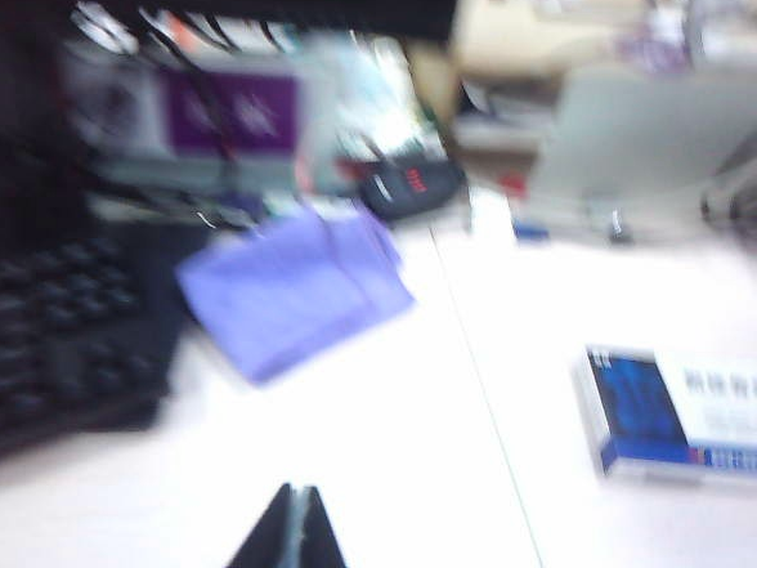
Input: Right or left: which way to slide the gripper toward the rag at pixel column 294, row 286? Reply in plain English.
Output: To reach the rag at pixel column 294, row 286, the hand has to go left.
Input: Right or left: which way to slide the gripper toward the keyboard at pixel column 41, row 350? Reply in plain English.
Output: To reach the keyboard at pixel column 41, row 350, the hand has to go left.
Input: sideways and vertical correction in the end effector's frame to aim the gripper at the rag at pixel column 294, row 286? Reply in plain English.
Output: The in-plane displacement from the gripper axis to the rag at pixel column 294, row 286 amounts to 44 millimetres left and 166 millimetres down.
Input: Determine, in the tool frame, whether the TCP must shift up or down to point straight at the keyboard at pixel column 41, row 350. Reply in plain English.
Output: For pointing at the keyboard at pixel column 41, row 350, the required vertical shift in the gripper's frame is down.
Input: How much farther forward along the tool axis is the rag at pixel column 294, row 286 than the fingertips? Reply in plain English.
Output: Projected onto the approach axis, the distance from the fingertips to the rag at pixel column 294, row 286 comes to 335 millimetres.
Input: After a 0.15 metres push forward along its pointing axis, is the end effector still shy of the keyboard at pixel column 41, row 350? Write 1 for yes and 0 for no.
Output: 1
